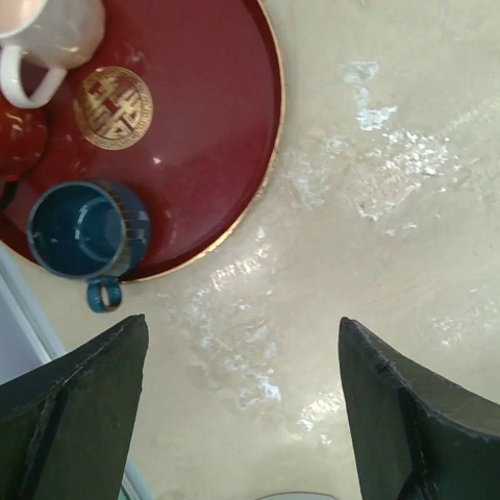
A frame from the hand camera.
Query: So in this shot, is the blue mug at pixel [89, 228] right or left of the red tray at pixel [190, 151]?
Result: left
Query: Does the blue mug at pixel [89, 228] measure under 0.2 metres across?
Result: Yep.
Query: In the image, should the red tray at pixel [190, 151] move up or down to reach the blue mug at pixel [89, 228]?
Result: down
